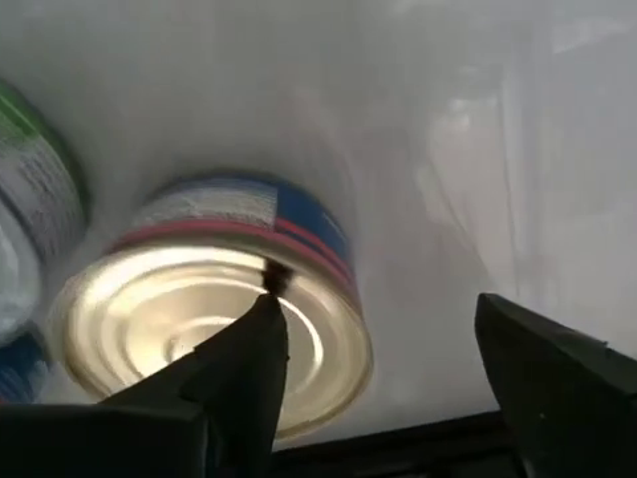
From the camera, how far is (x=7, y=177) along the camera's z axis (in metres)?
0.118

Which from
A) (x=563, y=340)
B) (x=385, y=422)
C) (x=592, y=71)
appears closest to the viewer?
(x=563, y=340)

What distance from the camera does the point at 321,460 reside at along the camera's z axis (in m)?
0.217

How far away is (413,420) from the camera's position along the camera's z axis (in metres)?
0.212

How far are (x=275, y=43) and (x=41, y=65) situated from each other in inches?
2.63

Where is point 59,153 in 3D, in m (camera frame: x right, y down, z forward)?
(-0.078, -0.026, 0.135)

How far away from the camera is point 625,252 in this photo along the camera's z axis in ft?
0.494

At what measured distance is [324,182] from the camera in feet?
0.467

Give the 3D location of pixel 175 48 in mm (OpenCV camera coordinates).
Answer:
(-39, -53, 122)

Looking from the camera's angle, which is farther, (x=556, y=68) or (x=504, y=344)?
(x=556, y=68)

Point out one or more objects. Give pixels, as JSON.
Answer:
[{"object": "gold-topped tin", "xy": [182, 345]}]

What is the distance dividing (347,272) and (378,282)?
43 mm

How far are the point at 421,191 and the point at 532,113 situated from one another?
4.2cm

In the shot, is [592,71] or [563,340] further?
[592,71]

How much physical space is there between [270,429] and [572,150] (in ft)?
0.401

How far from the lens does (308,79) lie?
4.89 inches

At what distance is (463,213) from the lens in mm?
146

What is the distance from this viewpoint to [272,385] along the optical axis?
8.7cm
